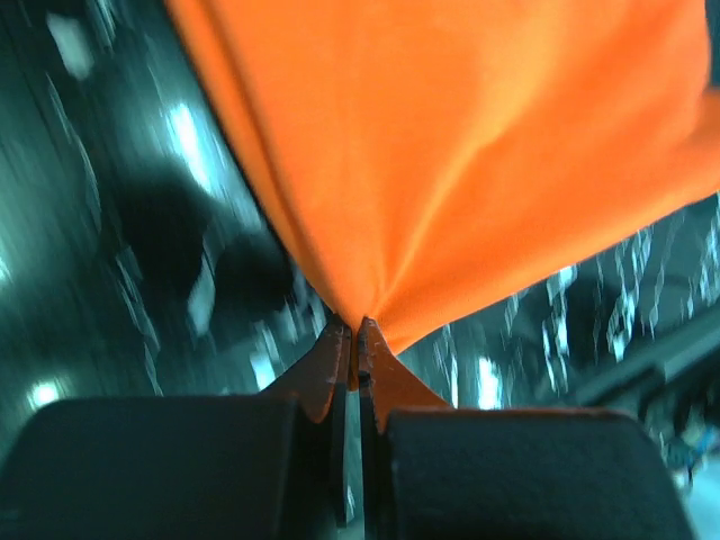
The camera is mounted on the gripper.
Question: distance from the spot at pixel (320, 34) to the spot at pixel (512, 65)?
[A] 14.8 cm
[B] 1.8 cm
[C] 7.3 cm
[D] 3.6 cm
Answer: C

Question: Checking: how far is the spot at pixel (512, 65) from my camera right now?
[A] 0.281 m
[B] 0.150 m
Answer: B

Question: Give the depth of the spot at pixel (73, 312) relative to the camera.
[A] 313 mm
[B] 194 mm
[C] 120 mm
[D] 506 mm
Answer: C

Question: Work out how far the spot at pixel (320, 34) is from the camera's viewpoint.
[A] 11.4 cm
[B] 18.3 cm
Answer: A

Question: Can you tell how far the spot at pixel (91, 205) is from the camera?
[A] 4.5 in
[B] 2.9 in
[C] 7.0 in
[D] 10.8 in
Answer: A

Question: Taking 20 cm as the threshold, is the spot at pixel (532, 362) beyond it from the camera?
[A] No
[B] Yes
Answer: B

